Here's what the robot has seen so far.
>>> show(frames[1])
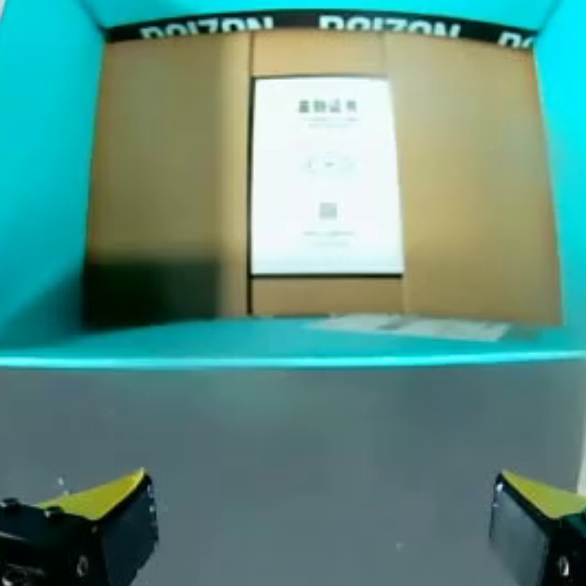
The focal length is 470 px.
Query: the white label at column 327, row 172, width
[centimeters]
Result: ~11.3 centimetres.
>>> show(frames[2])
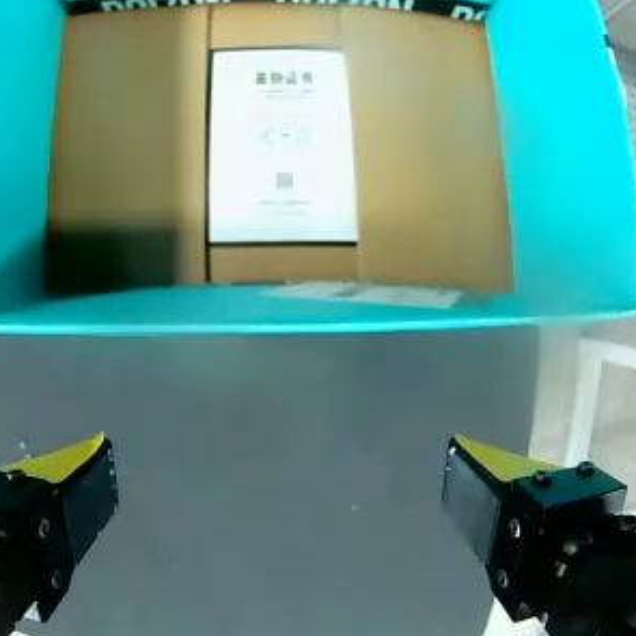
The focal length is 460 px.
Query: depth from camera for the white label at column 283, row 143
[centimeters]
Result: ~34.9 centimetres.
